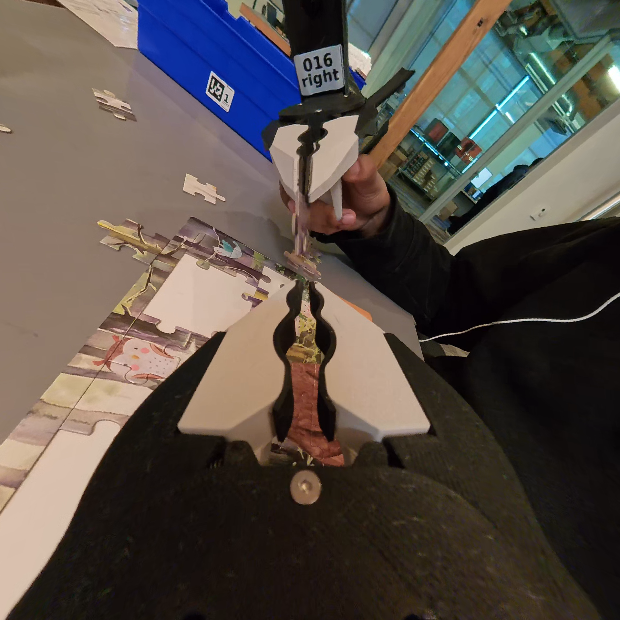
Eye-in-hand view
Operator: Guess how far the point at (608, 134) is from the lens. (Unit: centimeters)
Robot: 208.5 cm
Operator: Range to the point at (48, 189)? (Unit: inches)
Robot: 6.8 in
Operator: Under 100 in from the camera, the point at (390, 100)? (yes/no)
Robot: no
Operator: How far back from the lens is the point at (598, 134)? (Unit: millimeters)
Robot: 2101 mm
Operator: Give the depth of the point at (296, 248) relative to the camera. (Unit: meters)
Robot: 0.137 m
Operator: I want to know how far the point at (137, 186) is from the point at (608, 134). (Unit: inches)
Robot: 134.2 in
